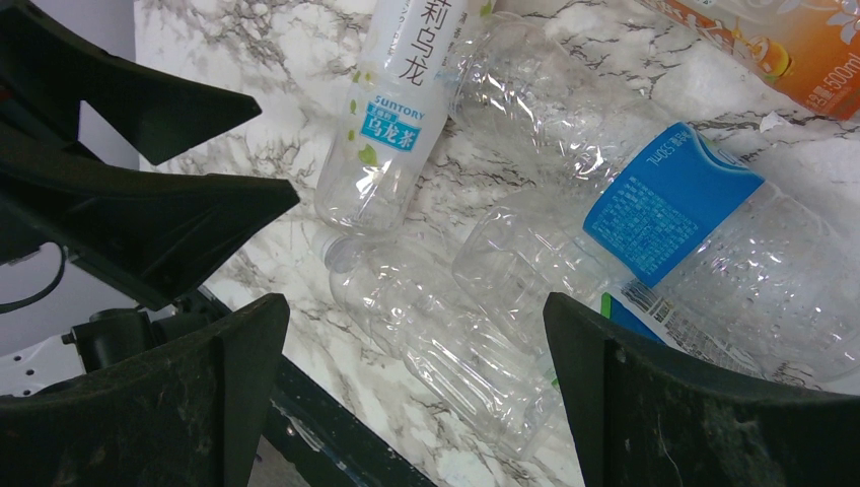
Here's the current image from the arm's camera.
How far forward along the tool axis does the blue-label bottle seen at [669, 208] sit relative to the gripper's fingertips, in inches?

1.2 in

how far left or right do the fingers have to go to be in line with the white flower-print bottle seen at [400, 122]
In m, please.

0.011 m left

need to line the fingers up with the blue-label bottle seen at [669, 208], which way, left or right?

Right

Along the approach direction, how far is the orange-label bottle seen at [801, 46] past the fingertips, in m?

0.053 m

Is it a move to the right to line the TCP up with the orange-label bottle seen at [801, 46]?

Yes

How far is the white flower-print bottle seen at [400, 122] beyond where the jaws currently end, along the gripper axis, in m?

0.135 m

